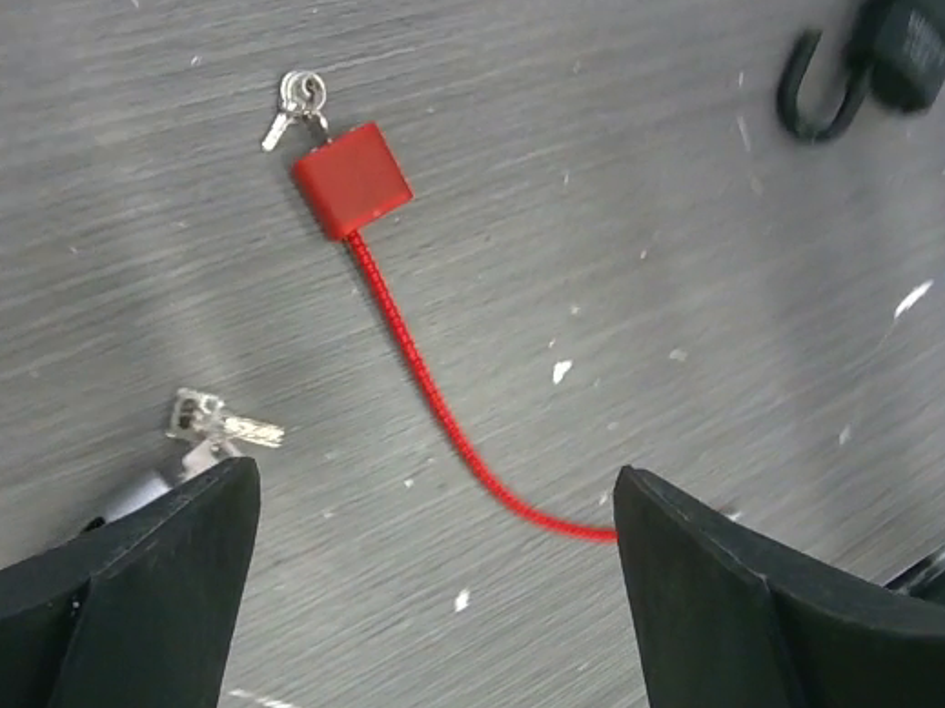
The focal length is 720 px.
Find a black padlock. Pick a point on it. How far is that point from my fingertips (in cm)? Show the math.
Where the fingertips would meet: pixel (434, 477), depth ≈ 14.9 cm
Black padlock: pixel (924, 19), depth ≈ 35.1 cm
Forward = object depth - fingertip depth = 35.1 - 14.9 = 20.2 cm
Right of the fingertips ≈ 24.1 cm
Down from the fingertips ≈ -20.5 cm
Distance = sqrt(forward^2 + right^2 + down^2) = sqrt(20.2^2 + 24.1^2 + (-20.5)^2) = 37.5 cm
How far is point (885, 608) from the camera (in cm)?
7.5
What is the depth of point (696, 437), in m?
0.344
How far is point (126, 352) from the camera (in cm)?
24.2
